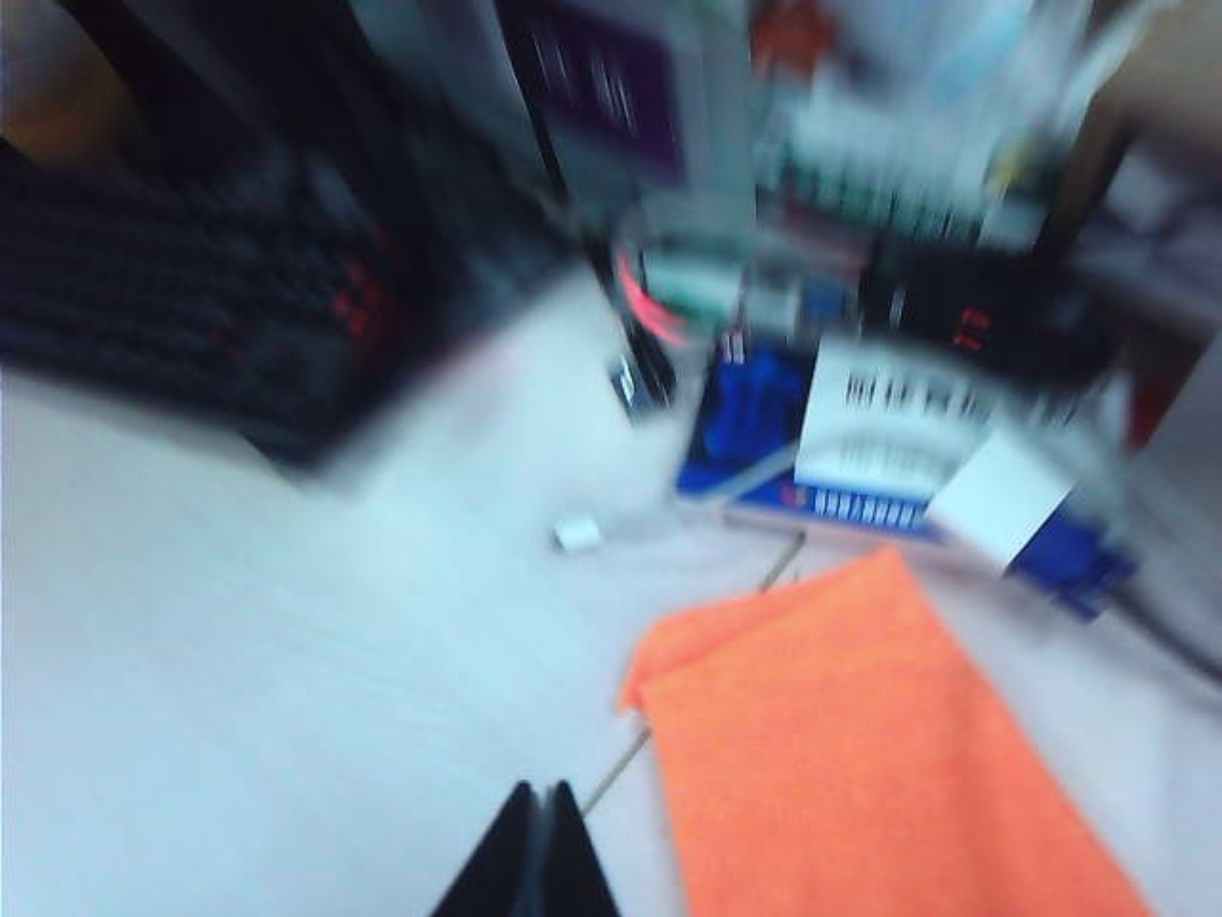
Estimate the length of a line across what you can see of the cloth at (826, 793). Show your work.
True size ≈ 14.1 cm
Endpoints: (676, 844), (1018, 728)
Apparent size = √((1018 − 676)² + (844 − 728)²) = 361 px
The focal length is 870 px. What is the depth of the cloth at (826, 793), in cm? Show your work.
Distance from the camera = focal length × true size ÷ apparent size = 870 × 14.1 ÷ 361 = 34.0 cm
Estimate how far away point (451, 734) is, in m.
0.391
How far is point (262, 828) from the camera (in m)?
0.382
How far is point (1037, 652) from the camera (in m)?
0.371
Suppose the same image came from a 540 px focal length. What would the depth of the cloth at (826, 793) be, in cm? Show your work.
Distance from the camera = focal length × true size ÷ apparent size = 540 × 14.1 ÷ 361 = 21.1 cm
